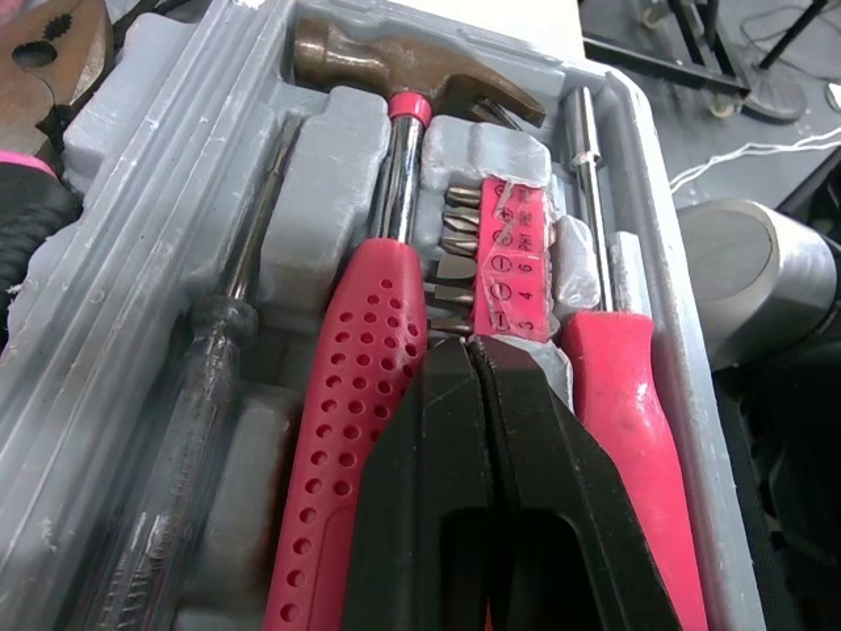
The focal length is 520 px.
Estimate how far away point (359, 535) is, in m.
0.06
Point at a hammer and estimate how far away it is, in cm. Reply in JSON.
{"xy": [393, 59], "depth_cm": 14.6}
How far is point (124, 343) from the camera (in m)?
0.09
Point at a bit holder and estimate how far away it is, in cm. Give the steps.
Position in the image: (506, 258)
Endpoints: (477, 256), (547, 262)
Size in the image = sqrt((547 - 477)**2 + (262 - 256)**2) = 70 px
Physical size ~ 1.7 cm
Distance = focal length * physical size / size in the image = 520 * 1.7 / 70 = 12.6 cm
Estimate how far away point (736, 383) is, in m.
0.25
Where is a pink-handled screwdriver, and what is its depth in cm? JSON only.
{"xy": [631, 395], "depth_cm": 10.4}
